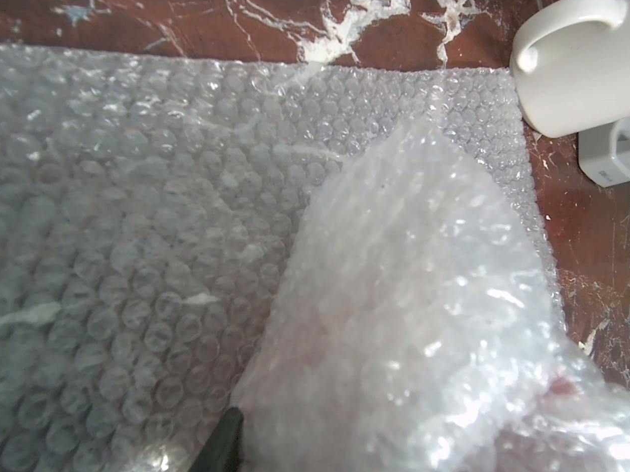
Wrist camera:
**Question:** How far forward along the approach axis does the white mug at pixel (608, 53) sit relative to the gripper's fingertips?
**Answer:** Around 160mm.

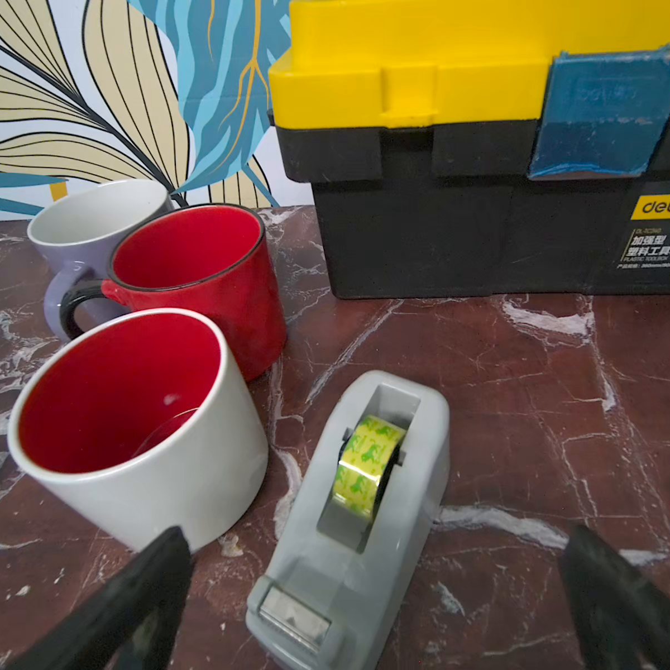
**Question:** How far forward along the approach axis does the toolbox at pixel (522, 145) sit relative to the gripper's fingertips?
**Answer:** Around 167mm.

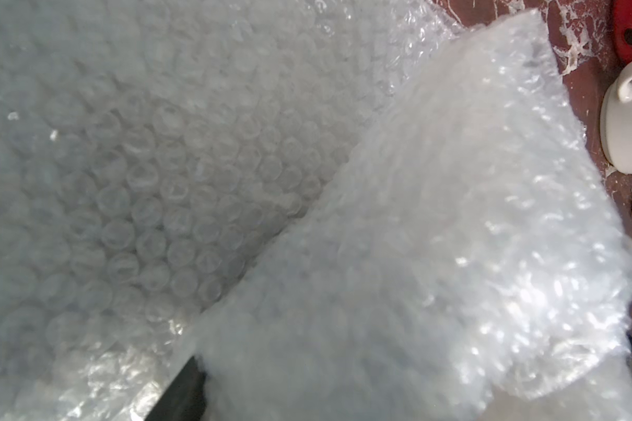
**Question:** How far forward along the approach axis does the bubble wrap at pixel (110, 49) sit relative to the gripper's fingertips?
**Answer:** Around 44mm.

